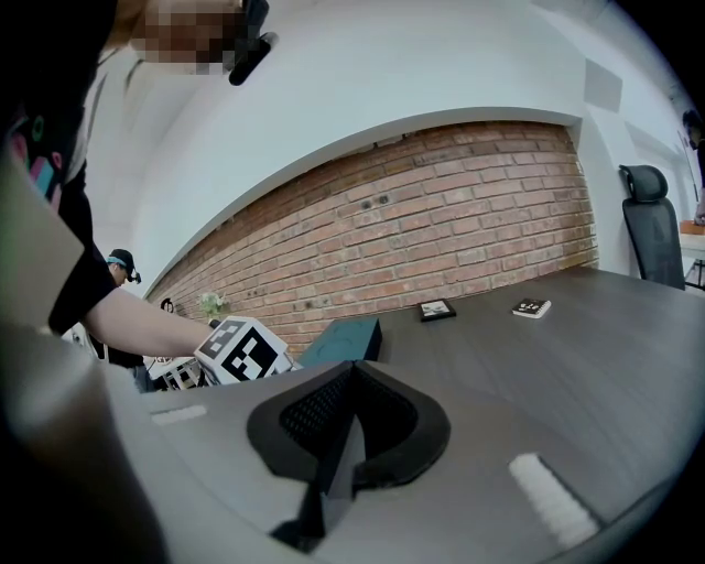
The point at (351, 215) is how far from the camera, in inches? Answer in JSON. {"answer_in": 25.6}
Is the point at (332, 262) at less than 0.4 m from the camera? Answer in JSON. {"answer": false}
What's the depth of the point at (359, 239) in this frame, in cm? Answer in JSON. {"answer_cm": 65.9}
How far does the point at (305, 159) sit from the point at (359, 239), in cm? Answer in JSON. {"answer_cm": 38.1}
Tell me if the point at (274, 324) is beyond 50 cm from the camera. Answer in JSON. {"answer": true}
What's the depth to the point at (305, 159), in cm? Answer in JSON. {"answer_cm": 53.8}
